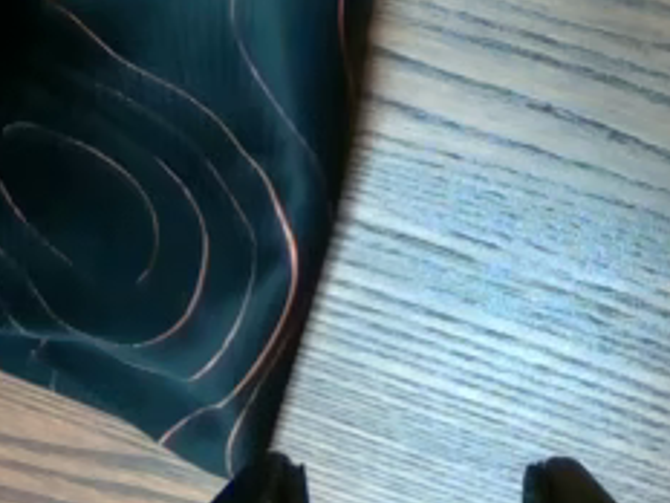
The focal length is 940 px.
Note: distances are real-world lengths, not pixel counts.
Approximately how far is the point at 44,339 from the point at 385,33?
124mm

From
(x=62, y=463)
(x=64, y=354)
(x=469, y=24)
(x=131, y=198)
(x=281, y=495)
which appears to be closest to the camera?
(x=281, y=495)

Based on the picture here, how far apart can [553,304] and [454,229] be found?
2.6cm

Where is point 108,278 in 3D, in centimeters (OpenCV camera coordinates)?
(-5.2, 0.6, 22.6)

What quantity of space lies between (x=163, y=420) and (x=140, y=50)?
0.328 feet

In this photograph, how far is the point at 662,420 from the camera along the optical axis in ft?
0.655

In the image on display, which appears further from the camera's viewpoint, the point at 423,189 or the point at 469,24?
the point at 423,189

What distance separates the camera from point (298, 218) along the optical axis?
0.659ft

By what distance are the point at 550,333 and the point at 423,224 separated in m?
0.036

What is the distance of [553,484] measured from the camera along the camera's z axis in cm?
8.4

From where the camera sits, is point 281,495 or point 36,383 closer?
point 281,495

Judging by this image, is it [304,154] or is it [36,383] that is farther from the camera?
[36,383]

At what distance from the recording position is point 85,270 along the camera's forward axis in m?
0.227

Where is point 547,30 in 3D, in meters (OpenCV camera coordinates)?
(0.039, -0.040, 0.164)

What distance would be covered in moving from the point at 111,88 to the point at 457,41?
7.4 cm

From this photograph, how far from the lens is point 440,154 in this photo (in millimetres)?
185

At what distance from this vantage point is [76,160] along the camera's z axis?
21.0 cm

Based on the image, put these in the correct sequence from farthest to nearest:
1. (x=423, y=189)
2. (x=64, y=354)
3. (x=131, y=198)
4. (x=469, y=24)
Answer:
(x=64, y=354) > (x=131, y=198) > (x=423, y=189) > (x=469, y=24)

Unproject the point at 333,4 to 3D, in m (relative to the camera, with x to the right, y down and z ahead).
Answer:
(0.000, -0.046, 0.172)

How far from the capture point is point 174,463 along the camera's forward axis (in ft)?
0.850

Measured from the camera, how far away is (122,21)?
7.33 inches

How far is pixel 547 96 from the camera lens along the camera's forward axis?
171 mm
